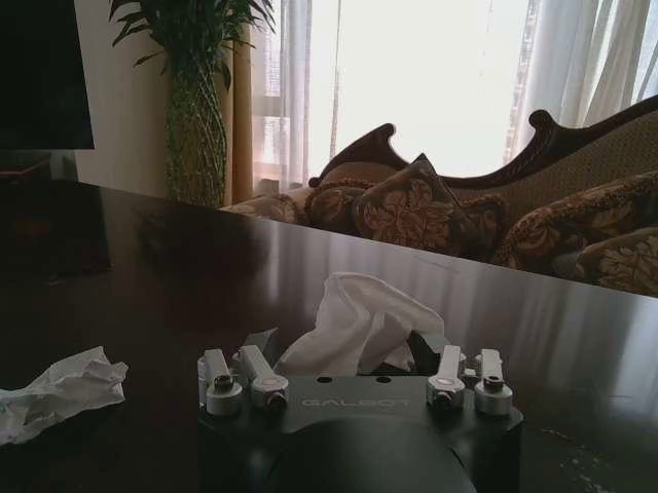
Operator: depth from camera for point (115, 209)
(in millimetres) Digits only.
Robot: 506
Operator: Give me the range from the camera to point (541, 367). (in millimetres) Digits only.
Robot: 224
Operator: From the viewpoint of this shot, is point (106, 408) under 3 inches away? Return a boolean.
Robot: False
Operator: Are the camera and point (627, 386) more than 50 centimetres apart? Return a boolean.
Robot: False
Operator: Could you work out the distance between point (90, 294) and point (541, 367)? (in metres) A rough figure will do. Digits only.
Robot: 0.29
